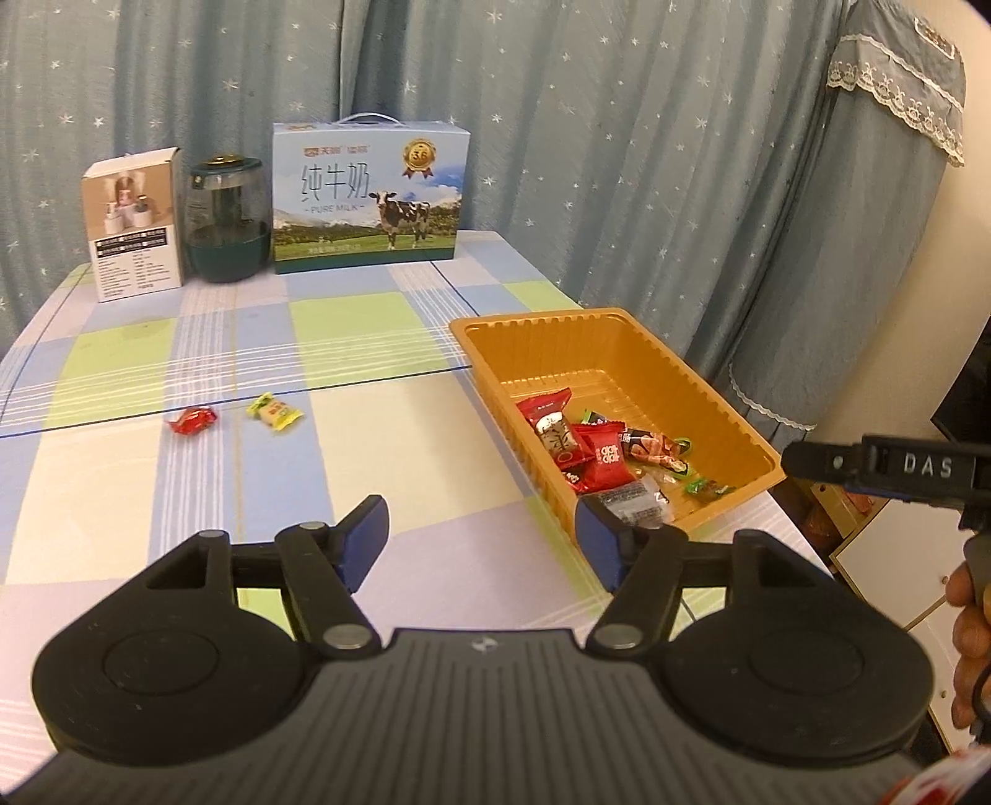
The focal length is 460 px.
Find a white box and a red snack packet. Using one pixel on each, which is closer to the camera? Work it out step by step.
White box: at (129, 194), depth ≈ 42.0 cm
Red snack packet: at (545, 409), depth ≈ 36.4 cm
Compare the depths: 36.4 < 42.0
Closer: red snack packet
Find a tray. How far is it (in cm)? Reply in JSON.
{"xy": [620, 373], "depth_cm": 49.8}
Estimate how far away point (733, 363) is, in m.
1.344
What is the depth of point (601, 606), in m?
0.291
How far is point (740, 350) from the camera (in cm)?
131.0
